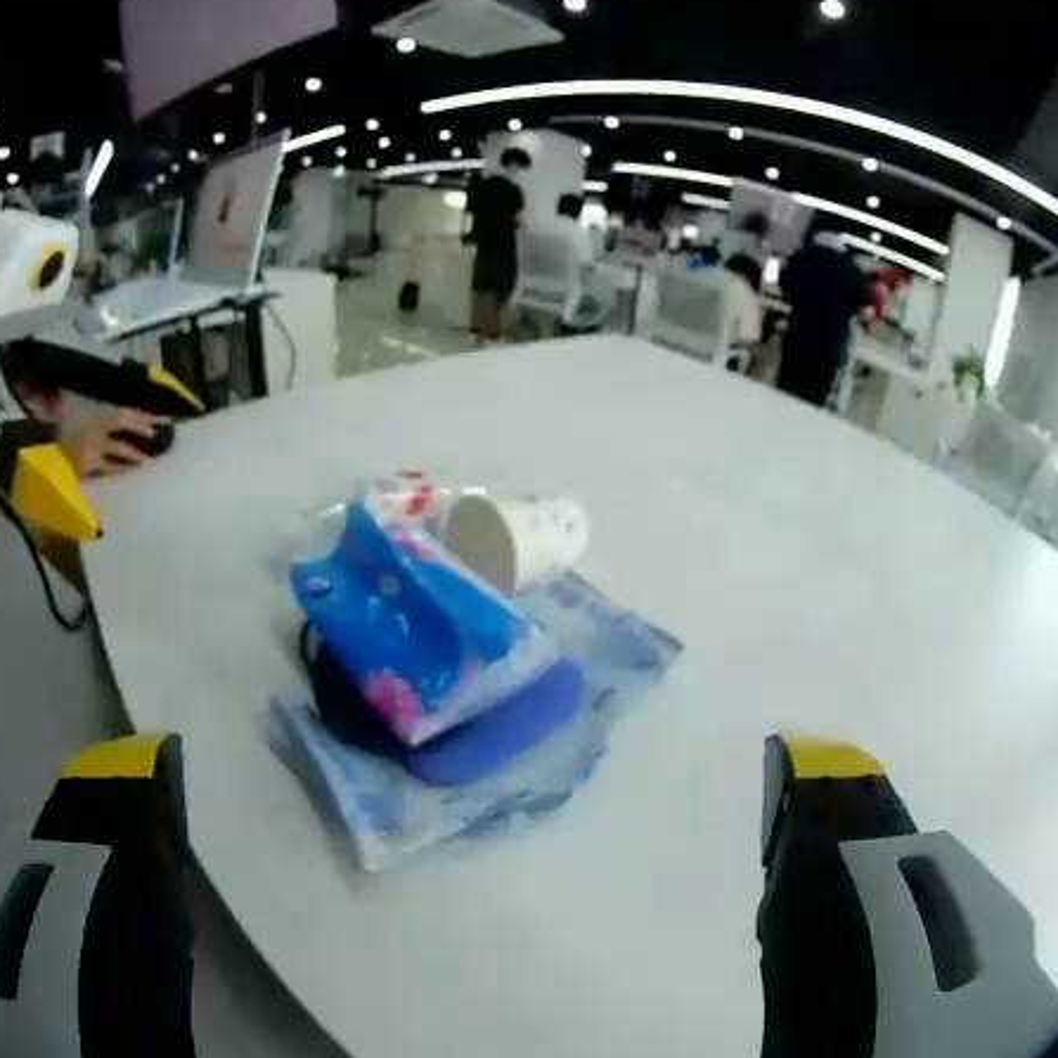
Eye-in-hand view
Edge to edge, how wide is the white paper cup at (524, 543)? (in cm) 5.8 centimeters.
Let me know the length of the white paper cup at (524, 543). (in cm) 9.5 centimeters.
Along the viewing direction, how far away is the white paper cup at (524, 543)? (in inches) 12.0 inches.
